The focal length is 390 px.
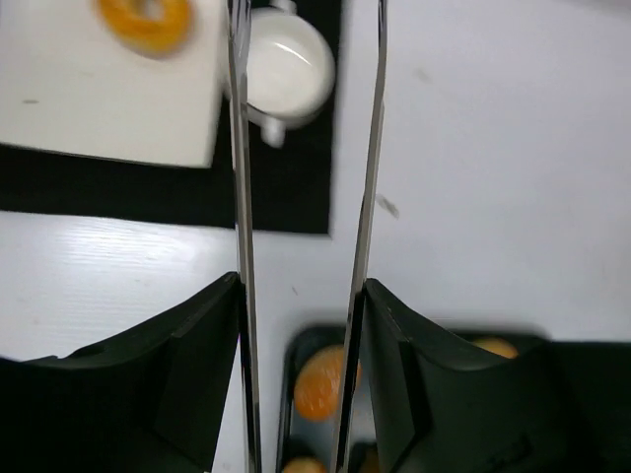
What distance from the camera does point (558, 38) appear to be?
1.639ft

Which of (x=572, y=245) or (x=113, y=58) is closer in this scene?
(x=113, y=58)

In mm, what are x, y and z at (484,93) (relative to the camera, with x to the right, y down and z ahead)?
(210, -183, 478)

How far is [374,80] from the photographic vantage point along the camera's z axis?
0.45m

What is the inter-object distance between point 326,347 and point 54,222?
304 millimetres

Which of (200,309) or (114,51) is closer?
(200,309)

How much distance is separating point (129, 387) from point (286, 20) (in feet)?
1.30

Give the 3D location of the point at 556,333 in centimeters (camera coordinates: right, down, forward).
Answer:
(31.2, 12.1, 49.6)

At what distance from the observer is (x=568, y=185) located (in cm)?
50.3

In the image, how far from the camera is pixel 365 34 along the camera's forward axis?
447mm

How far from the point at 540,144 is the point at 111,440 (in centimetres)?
56.2

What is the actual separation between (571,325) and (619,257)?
119mm

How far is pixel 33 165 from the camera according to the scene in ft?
1.19

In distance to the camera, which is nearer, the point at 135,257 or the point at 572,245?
the point at 135,257

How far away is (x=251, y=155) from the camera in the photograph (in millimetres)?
408

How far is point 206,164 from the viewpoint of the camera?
0.39m

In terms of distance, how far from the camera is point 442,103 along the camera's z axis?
1.531 ft

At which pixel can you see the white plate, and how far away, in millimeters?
(100, 98), 369 millimeters

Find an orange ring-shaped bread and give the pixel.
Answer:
(146, 20)
